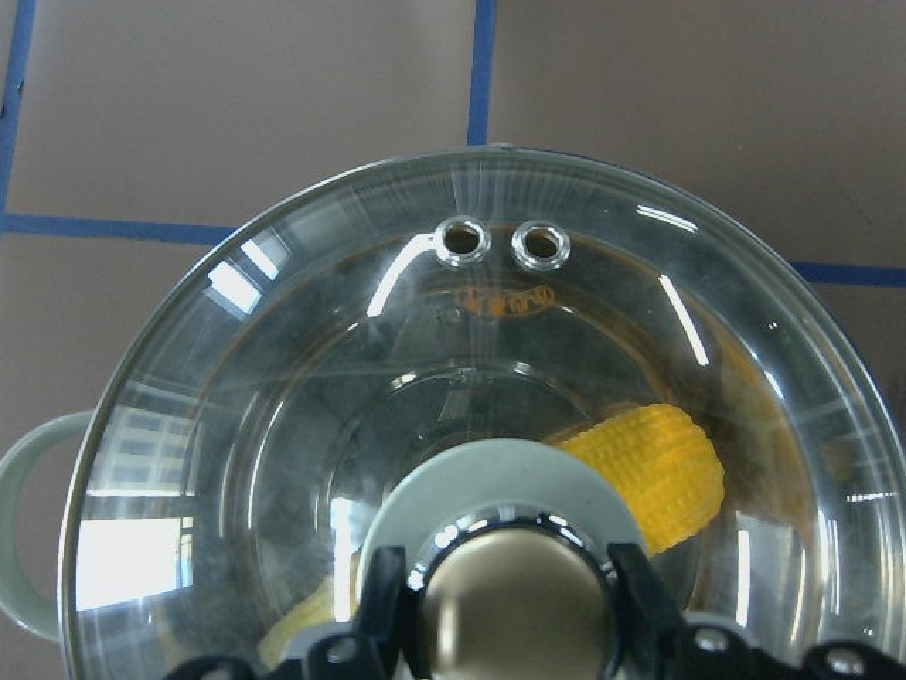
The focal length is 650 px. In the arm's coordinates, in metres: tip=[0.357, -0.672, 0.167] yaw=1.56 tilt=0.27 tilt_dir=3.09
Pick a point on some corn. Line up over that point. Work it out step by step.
Corn: pixel (656, 456)
Spot straight below the gripper: (505, 581)
Error right in the picture ≈ 0.058 m
Error up in the picture ≈ 0.030 m
Picture right, in the arm's axes = (cos(yaw), sin(yaw)) = (cos(1.56), sin(1.56)) = (0.011, 1.000)
Picture up, in the arm's axes = (-sin(yaw), cos(yaw)) = (-1.000, 0.011)
Move = error right × picture right + error up × picture up = 0.058 × (0.011, 1.000) + 0.030 × (-1.000, 0.011) = (-0.029, 0.058) m
Goal = tip + move = (0.357, -0.672) + (-0.029, 0.058) = (0.328, -0.614) m
Distance to move = √((-0.029)² + 0.058²) = 0.065 m
Lined up before the move (within 0.02 m)? 0.065 ≥ 0.02, so no
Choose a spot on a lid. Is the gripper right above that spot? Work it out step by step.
Lid: pixel (422, 305)
Spot straight below the gripper: (505, 581)
Error right in the picture ≈ -0.024 m
Error up in the picture ≈ 0.086 m
Picture right, in the arm's axes = (cos(yaw), sin(yaw)) = (cos(1.56), sin(1.56)) = (0.011, 1.000)
Picture up, in the arm's axes = (-sin(yaw), cos(yaw)) = (-1.000, 0.011)
Move = error right × picture right + error up × picture up = -0.024 × (0.011, 1.000) + 0.086 × (-1.000, 0.011) = (-0.086, -0.023) m
Goal = tip + move = (0.357, -0.672) + (-0.086, -0.023) = (0.271, -0.695) m
Distance to move = √((-0.086)² + (-0.023)²) = 0.089 m
Lined up (within 0.02 m)? 0.089 ≥ 0.02, so no
